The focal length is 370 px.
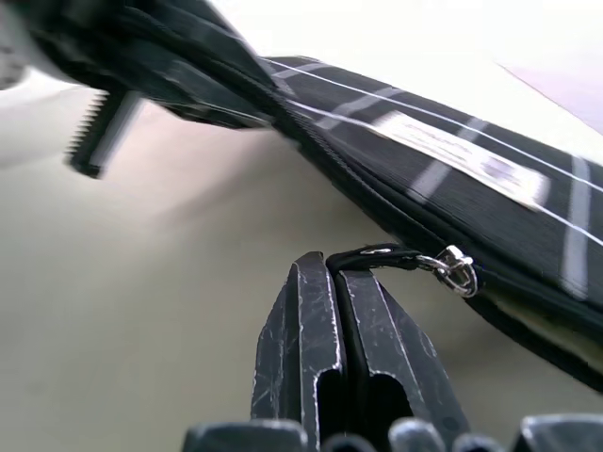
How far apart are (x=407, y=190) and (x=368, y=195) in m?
0.011

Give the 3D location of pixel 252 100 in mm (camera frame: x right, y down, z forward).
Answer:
(-13, -39, 114)

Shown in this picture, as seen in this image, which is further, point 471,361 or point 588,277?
point 471,361

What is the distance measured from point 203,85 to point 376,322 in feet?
0.293

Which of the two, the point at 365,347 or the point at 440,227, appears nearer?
the point at 365,347

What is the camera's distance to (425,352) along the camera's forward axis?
0.207ft

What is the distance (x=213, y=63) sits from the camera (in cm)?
11.1

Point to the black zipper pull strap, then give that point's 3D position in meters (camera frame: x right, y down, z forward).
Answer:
(377, 256), at (0.019, 0.007, 0.090)

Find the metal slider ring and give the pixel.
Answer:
(457, 267)

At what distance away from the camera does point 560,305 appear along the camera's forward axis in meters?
0.082

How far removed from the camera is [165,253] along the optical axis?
180 millimetres

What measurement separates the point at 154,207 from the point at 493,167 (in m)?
0.160

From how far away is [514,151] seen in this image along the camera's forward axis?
14.0cm

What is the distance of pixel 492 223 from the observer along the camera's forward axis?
0.316ft

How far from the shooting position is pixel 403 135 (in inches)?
5.31

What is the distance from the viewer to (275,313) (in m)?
0.070

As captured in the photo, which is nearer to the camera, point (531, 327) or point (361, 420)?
point (361, 420)

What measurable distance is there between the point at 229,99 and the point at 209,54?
14mm

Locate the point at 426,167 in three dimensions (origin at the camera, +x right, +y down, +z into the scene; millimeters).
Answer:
(41, -18, 116)
